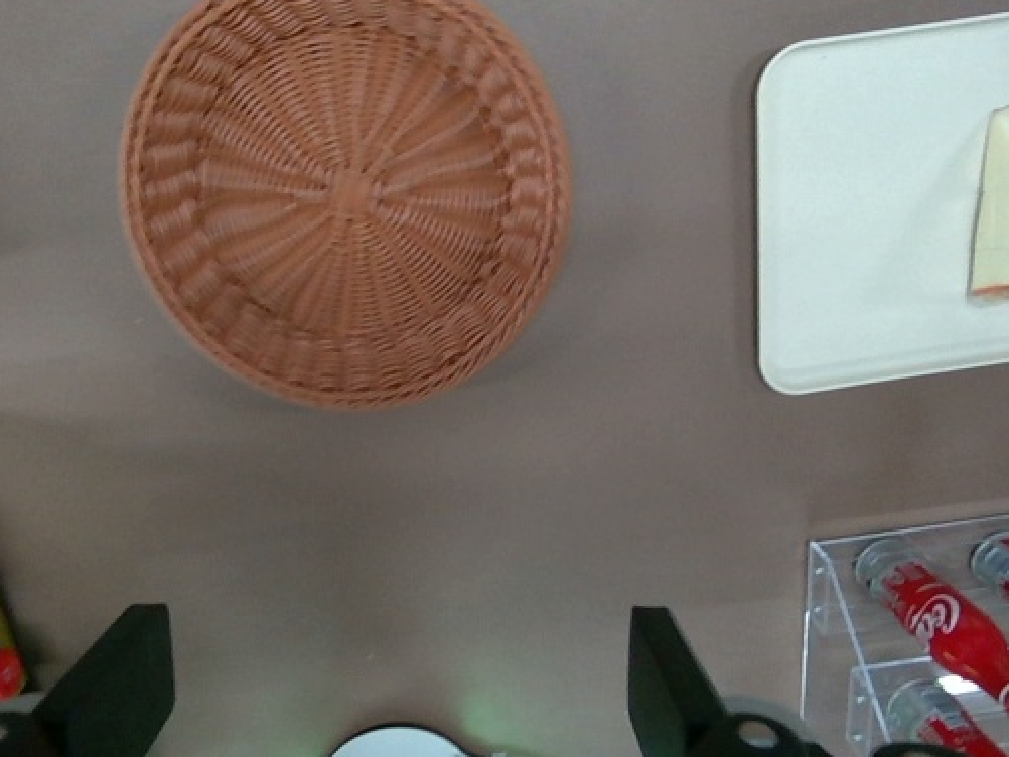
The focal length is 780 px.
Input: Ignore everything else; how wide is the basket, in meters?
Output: About 0.286 meters
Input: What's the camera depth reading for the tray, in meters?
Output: About 0.594 meters
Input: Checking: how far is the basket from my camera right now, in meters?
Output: About 0.544 meters
